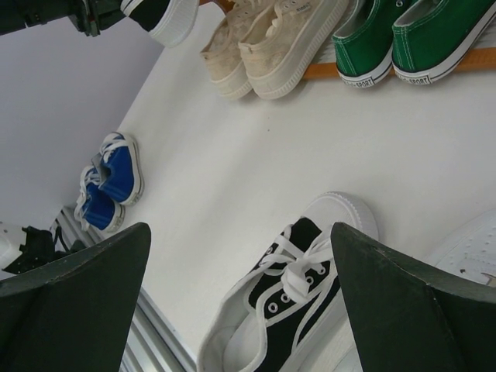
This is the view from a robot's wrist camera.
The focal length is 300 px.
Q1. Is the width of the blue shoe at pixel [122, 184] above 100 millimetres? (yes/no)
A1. no

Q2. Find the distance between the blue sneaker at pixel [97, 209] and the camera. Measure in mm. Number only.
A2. 622

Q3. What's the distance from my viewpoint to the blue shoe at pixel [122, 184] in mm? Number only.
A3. 623

